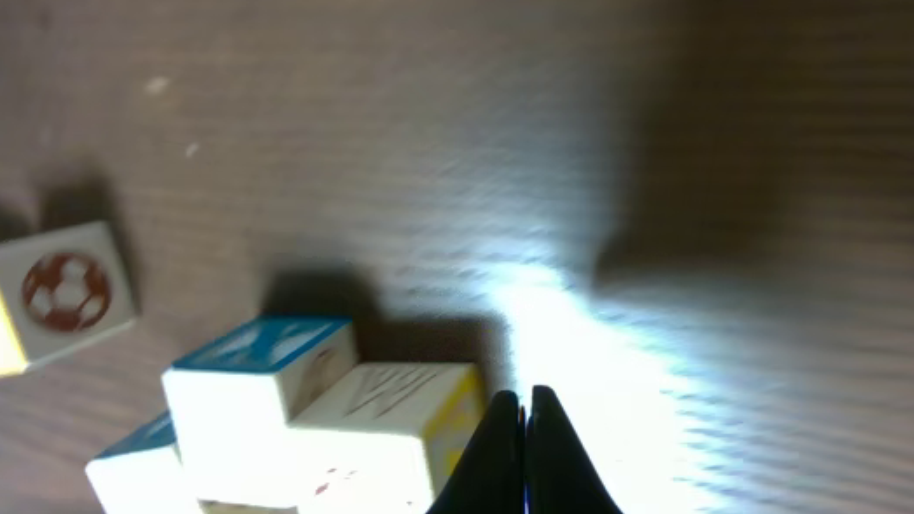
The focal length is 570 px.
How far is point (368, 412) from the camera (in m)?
0.115
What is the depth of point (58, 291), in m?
0.141
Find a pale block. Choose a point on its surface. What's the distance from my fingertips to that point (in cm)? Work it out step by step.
Where the fingertips would meet: pixel (513, 436), depth ≈ 9.5 cm
Pale block: pixel (246, 382), depth ≈ 11.4 cm
Forward = object depth - fingertip depth = 11.4 - 9.5 = 1.9 cm
Right of the fingertips ≈ -5.4 cm
Down from the fingertips ≈ -0.4 cm
Distance = √(forward² + right² + down²) = √(1.9² + (-5.4)² + (-0.4)²) = 5.7 cm
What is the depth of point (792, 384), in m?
0.111
